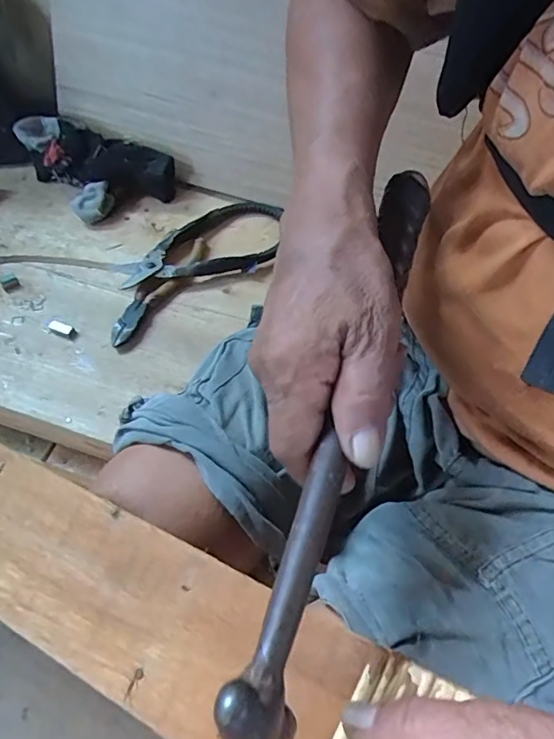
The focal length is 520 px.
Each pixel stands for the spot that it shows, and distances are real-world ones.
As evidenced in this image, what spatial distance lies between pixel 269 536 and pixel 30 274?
0.448m

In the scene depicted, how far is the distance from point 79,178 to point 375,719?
639mm

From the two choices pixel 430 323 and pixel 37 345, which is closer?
pixel 430 323

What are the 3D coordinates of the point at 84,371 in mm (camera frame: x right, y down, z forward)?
(-196, 2, 529)

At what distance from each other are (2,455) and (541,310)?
0.321 m

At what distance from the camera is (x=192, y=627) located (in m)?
0.254

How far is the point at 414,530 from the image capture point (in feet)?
1.023

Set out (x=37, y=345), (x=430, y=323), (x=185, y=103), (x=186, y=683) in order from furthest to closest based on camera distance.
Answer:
1. (x=185, y=103)
2. (x=37, y=345)
3. (x=430, y=323)
4. (x=186, y=683)

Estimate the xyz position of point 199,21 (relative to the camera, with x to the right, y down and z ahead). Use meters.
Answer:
(-0.081, -0.364, 0.542)

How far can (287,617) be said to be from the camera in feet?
0.610

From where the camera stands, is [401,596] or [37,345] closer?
[401,596]

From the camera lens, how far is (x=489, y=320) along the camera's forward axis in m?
0.286

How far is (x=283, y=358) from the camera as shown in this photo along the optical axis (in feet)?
0.689

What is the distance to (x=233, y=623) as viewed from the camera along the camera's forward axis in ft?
0.824

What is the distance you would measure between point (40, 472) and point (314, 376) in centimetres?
19.0

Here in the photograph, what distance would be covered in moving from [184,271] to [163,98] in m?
0.207

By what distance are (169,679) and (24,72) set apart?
2.669 feet

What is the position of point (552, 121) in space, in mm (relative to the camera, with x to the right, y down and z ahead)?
(118, -106, 221)

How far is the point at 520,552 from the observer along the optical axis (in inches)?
11.23

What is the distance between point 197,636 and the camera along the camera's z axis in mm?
251

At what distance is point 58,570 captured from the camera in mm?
278

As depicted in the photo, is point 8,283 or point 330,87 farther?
point 8,283

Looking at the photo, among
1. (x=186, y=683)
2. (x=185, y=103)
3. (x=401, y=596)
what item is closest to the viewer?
(x=186, y=683)
